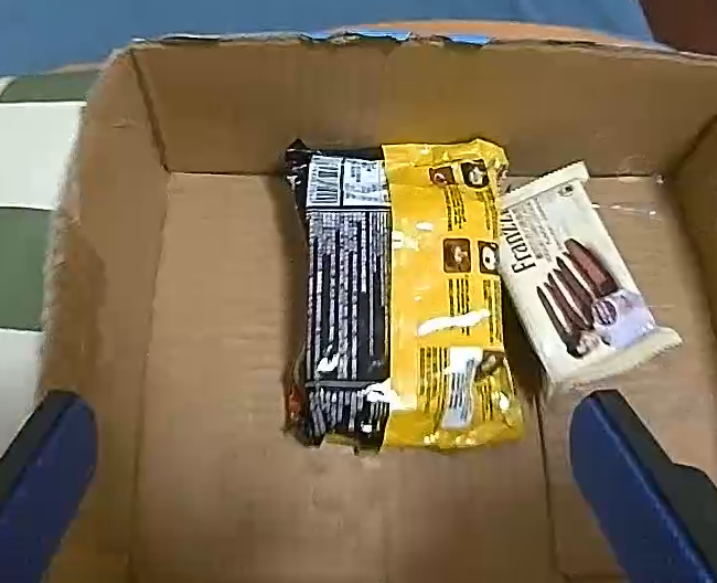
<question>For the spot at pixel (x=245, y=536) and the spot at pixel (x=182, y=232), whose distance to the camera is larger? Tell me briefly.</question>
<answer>I'd go with the spot at pixel (x=182, y=232).</answer>
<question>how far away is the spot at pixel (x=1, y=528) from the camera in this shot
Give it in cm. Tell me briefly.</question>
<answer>I'd say 7.7 cm.</answer>
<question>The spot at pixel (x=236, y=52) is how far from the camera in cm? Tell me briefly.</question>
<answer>Its depth is about 29.5 cm.</answer>
